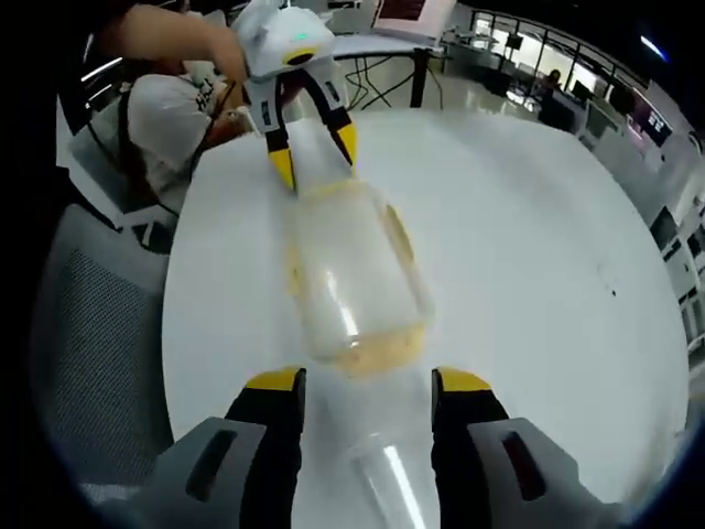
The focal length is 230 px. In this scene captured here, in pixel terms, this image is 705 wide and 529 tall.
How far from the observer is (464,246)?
0.23 m

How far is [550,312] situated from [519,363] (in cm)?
7.5

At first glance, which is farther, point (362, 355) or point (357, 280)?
point (357, 280)

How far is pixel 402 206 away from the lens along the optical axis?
257mm

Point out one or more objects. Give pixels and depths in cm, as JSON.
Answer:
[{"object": "white table", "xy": [529, 276], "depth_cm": 21.2}]

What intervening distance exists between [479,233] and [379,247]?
119 mm

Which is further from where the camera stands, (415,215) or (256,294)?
(415,215)

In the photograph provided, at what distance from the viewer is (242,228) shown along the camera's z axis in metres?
0.24

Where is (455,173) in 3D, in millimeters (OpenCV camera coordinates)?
(134, -134, 294)

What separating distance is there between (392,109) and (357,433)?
1.757 ft

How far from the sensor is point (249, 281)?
0.21 metres

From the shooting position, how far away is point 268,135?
0.19 metres

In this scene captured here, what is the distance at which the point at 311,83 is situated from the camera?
0.18 m

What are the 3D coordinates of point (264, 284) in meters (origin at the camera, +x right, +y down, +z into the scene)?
(-0.091, 0.016, 0.208)

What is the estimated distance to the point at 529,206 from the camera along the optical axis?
269 mm

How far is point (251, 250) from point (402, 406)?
8.11 inches

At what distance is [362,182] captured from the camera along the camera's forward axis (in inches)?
10.95
